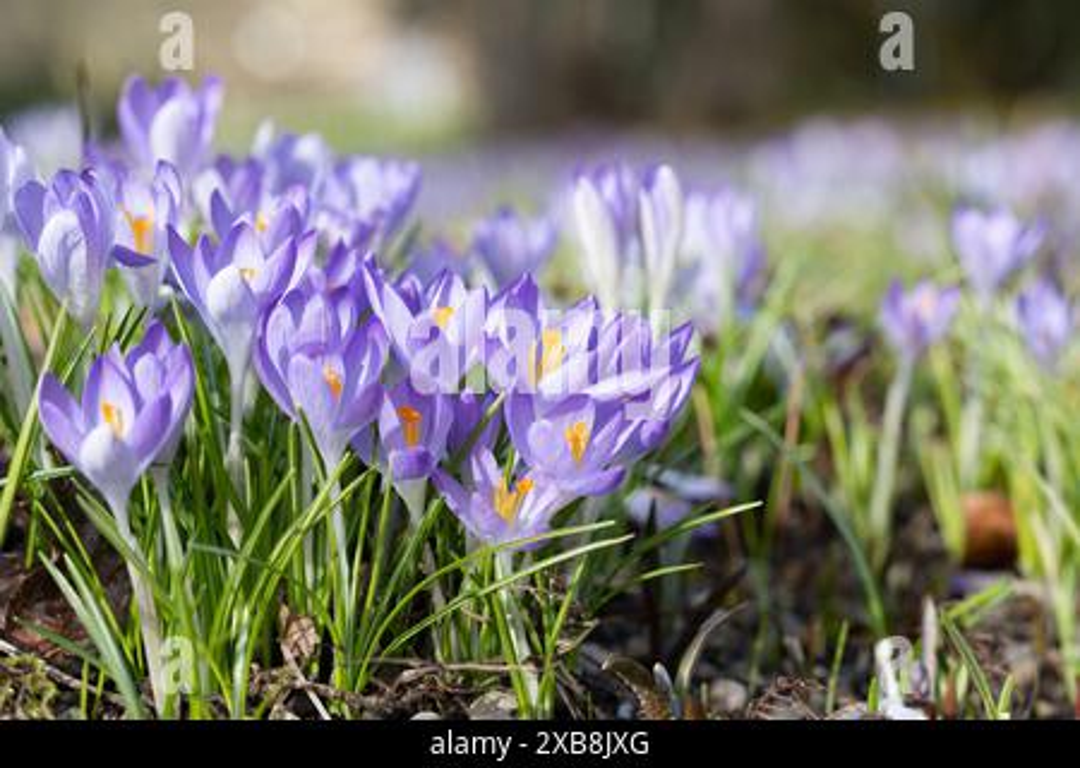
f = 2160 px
**Guess how far the brown dry leaf near (990, 531) is from the lens.**
80.7 cm

